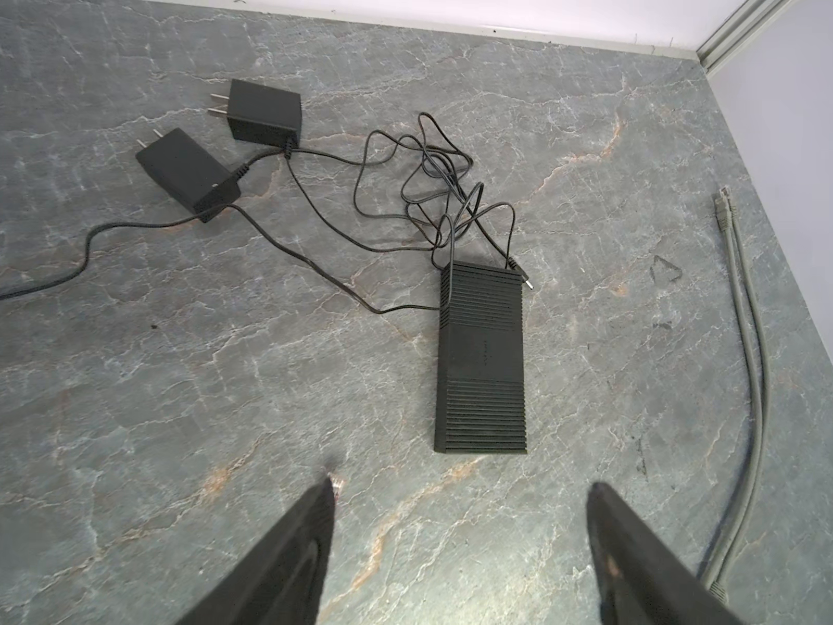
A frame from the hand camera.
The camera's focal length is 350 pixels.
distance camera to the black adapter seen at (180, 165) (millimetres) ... 242
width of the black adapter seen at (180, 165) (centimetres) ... 3.7
